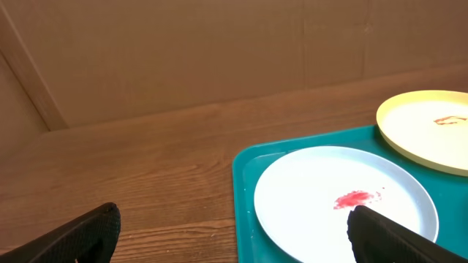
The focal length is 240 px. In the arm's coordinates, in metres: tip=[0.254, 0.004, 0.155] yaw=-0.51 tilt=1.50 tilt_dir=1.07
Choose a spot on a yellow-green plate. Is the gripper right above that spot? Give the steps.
Yellow-green plate: at (421, 116)
Going straight down, the gripper lands: below the image
Error right in the image ≈ 0.280 m
Error up in the image ≈ 0.272 m
Image right, in the arm's axes = (cos(yaw), sin(yaw)) = (cos(-0.51), sin(-0.51)) = (0.873, -0.488)
Image up, in the arm's axes = (-sin(yaw), cos(yaw)) = (0.488, 0.873)
Move = error right × image right + error up × image up = 0.280 × (0.873, -0.488) + 0.272 × (0.488, 0.873) = (0.377, 0.101) m
Goal = tip + move = (0.254, 0.004) + (0.377, 0.101) = (0.631, 0.105) m
Distance to move = √(0.377² + 0.101²) = 0.390 m
Lined up (within 0.02 m)? 0.390 ≥ 0.02, so no
